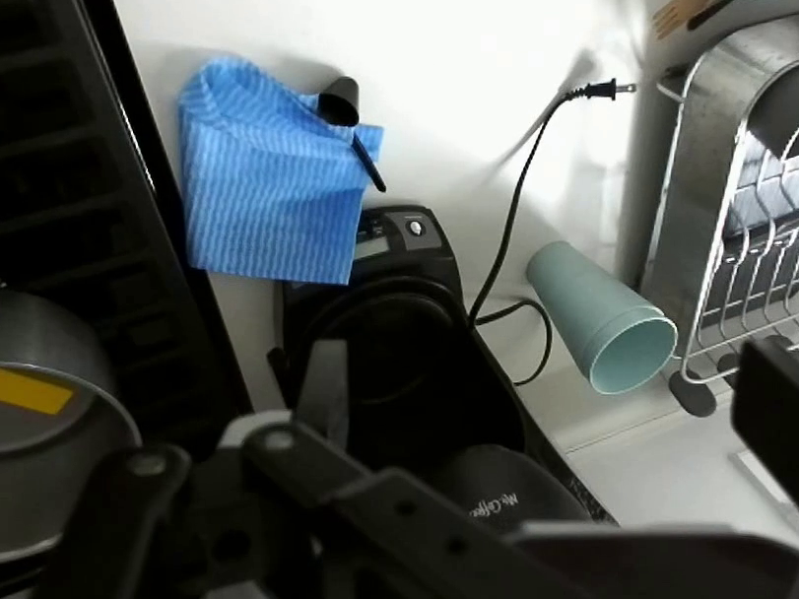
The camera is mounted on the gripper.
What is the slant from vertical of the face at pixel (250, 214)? 83 deg
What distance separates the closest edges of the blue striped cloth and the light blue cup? 20.4 centimetres
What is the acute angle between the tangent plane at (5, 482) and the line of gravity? 13 deg
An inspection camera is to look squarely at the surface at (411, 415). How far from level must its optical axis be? 4 deg
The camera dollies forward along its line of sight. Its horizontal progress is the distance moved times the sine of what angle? 45 deg
